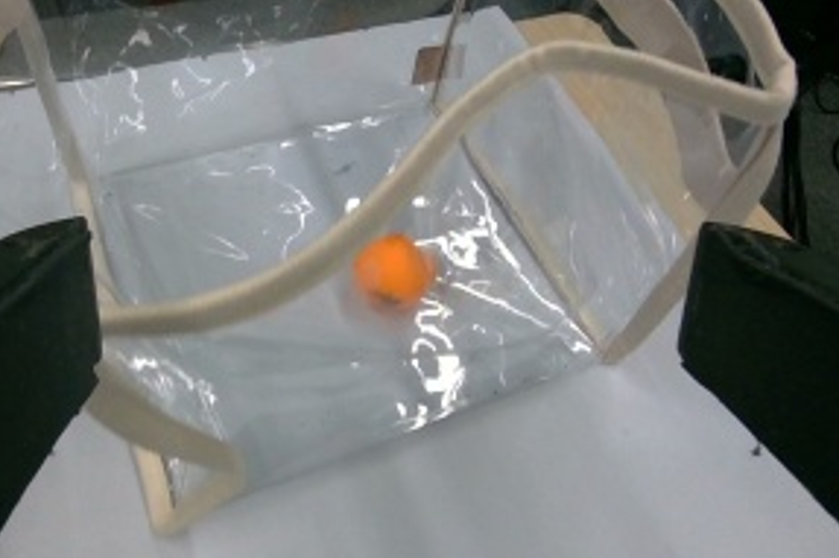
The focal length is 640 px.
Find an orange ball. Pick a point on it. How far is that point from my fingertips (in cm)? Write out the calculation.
Where the fingertips would meet: at (384, 255), depth ≈ 11.2 cm
Orange ball: at (393, 267), depth ≈ 33.3 cm
Forward = object depth − fingertip depth = 33.3 − 11.2 = 22.1 cm
Right of the fingertips ≈ 2.2 cm
Down from the fingertips ≈ 2.2 cm
Straight-line distance = √(forward² + right² + down²) = √(22.1² + 2.2² + 2.2²) = 22.3 cm
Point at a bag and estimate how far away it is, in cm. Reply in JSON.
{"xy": [390, 86], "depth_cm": 44.0}
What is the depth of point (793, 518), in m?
0.300
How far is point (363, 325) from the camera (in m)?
0.339
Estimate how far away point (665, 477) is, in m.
0.306
